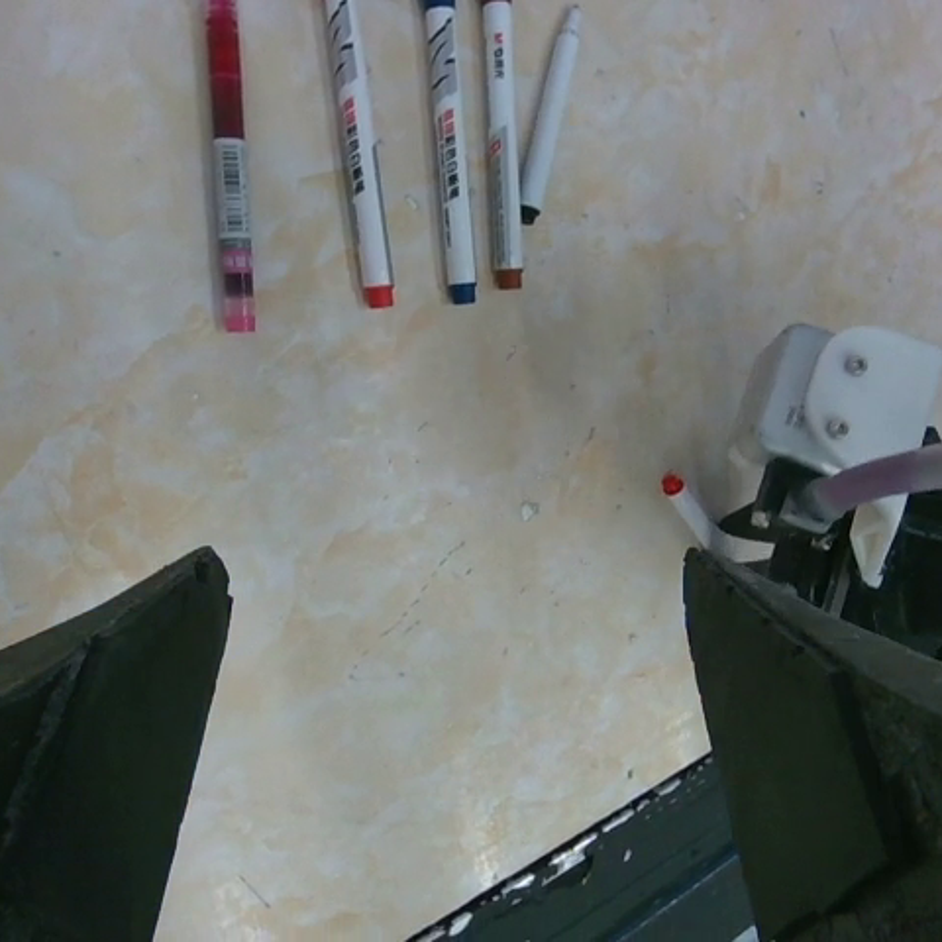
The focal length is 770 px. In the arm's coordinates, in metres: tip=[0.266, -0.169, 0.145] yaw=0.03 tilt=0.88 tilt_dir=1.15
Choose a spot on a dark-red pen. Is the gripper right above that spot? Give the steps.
Dark-red pen: at (222, 128)
Going straight down, the gripper lands at: (284, 494)
Gap right in the picture ≈ -0.021 m
Gap up in the picture ≈ 0.116 m
Picture right, in the arm's axes = (cos(yaw), sin(yaw)) = (cos(0.03), sin(0.03)) = (1.000, 0.030)
Picture up, in the arm's axes = (-sin(yaw), cos(yaw)) = (-0.030, 1.000)
Move = gap right × picture right + gap up × picture up = -0.021 × (1.000, 0.030) + 0.116 × (-0.030, 1.000) = (-0.024, 0.115) m
New position = tip + move = (0.266, -0.169) + (-0.024, 0.115) = (0.242, -0.054) m
Length of the move = √((-0.024)² + 0.115²) = 0.117 m
Lined up (within 0.02 m)? 0.117 ≥ 0.02, so no
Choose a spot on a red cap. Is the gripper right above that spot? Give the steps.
Red cap: at (379, 295)
Going straight down, the gripper lands at: (284, 494)
Gap right in the picture ≈ 0.032 m
Gap up in the picture ≈ 0.069 m
Picture right, in the arm's axes = (cos(yaw), sin(yaw)) = (cos(0.03), sin(0.03)) = (1.000, 0.030)
Picture up, in the arm's axes = (-sin(yaw), cos(yaw)) = (-0.030, 1.000)
Move = gap right × picture right + gap up × picture up = 0.032 × (1.000, 0.030) + 0.069 × (-0.030, 1.000) = (0.030, 0.070) m
New position = tip + move = (0.266, -0.169) + (0.030, 0.070) = (0.296, -0.099) m
Length of the move = √(0.030² + 0.070²) = 0.076 m
Lined up (within 0.02 m)? 0.076 ≥ 0.02, so no
